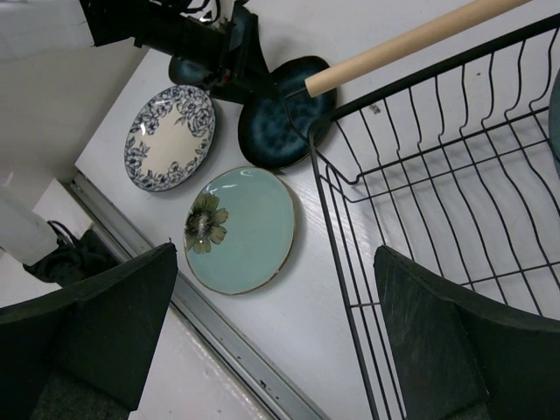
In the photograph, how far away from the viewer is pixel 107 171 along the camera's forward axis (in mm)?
717

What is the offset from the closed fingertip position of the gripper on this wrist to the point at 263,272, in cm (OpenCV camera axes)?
(-2.8, 7.4, 34.4)

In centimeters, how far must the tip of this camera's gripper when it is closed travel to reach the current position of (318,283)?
34.1

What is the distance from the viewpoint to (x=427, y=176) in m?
0.45

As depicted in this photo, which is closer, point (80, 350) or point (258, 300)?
point (80, 350)

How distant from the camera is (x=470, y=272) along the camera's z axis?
400 millimetres

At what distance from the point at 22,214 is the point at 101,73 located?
15.88 inches

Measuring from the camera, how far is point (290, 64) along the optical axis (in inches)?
22.63

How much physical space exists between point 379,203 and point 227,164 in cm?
27.0

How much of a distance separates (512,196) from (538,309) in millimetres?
129

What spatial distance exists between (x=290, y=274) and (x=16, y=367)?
44.1cm

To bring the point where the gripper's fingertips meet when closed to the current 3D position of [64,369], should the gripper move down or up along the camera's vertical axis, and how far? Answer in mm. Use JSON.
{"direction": "down", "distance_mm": 17}

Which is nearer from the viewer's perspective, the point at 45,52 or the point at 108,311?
the point at 108,311

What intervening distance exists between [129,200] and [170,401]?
14.46 inches

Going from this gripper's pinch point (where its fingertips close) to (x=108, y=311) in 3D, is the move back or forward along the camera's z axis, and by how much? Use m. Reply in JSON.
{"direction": "back", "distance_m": 0.056}

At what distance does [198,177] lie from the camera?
2.003ft

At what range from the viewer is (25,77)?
2.110ft

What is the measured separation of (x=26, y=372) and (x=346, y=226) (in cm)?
43.6

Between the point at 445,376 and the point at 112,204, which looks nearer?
the point at 445,376

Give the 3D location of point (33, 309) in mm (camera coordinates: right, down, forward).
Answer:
(-57, 23, 76)

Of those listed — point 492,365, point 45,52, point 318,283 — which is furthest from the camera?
point 318,283

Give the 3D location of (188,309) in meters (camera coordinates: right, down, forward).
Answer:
(-0.160, 0.165, 0.553)

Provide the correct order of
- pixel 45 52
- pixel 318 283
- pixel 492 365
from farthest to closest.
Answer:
pixel 318 283
pixel 45 52
pixel 492 365

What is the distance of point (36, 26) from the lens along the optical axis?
35.0 cm

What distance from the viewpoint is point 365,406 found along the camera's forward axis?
413 mm

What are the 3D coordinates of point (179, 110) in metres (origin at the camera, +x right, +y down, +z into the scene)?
(-0.208, -0.187, 0.662)

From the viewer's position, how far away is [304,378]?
0.45 metres
